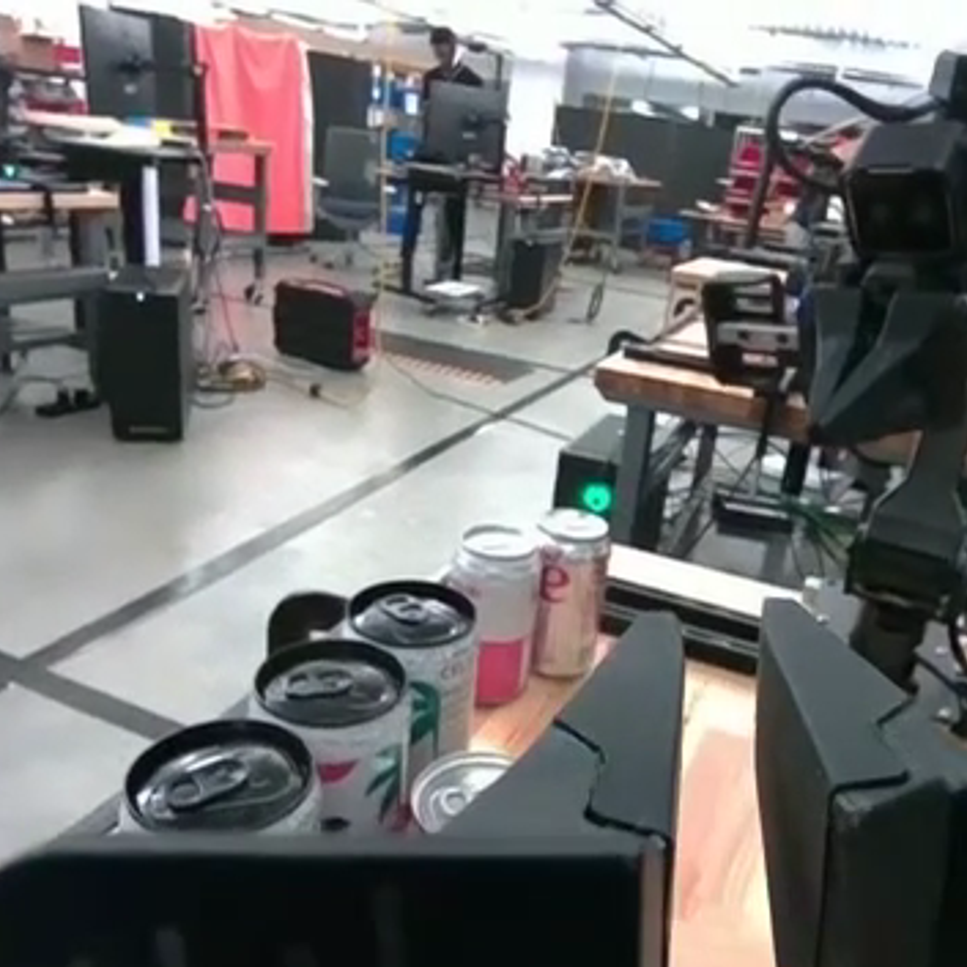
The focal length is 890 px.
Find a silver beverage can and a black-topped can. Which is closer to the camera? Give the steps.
Silver beverage can: at (573, 557), depth: about 67.2 cm
Black-topped can: at (415, 617), depth: about 37.4 cm
Depths: 37.4 < 67.2
Answer: black-topped can
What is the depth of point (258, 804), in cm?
26.2
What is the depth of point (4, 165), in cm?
346.3
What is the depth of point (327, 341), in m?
4.668
